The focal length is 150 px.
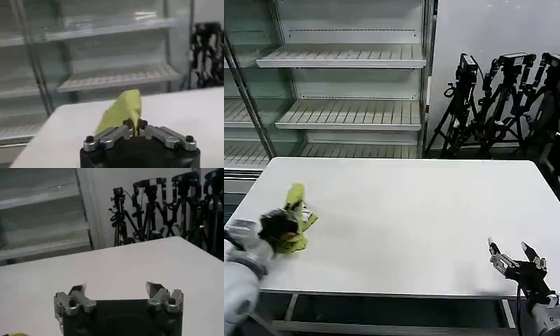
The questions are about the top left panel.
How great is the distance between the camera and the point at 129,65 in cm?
142.9

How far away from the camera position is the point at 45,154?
419 mm

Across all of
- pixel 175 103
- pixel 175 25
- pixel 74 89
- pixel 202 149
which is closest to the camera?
pixel 202 149

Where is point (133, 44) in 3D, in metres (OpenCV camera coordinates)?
(0.199, -0.365, 1.373)

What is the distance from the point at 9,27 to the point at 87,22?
649 millimetres

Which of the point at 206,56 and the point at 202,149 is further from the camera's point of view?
the point at 206,56

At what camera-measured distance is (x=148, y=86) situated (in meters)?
1.456

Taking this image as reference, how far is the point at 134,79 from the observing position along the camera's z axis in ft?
3.511

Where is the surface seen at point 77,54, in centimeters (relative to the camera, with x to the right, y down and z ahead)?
(-31.1, -27.1, 142.5)

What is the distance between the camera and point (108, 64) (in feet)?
4.724

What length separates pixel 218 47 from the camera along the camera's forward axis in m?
0.987

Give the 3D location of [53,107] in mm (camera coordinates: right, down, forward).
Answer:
(-423, 176, 1139)

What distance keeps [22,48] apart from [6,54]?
155 mm

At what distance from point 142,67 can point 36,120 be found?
1090mm

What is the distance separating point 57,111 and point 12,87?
86.8cm

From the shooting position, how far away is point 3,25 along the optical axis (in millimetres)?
1346

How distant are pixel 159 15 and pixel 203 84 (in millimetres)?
709

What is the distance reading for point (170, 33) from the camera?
1.204m

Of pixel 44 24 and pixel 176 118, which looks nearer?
pixel 176 118

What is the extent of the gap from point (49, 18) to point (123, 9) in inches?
24.54

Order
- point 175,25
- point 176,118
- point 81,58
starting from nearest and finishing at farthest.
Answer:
point 176,118
point 175,25
point 81,58

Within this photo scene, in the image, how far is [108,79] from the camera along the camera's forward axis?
1.153 metres

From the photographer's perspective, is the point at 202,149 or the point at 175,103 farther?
the point at 175,103
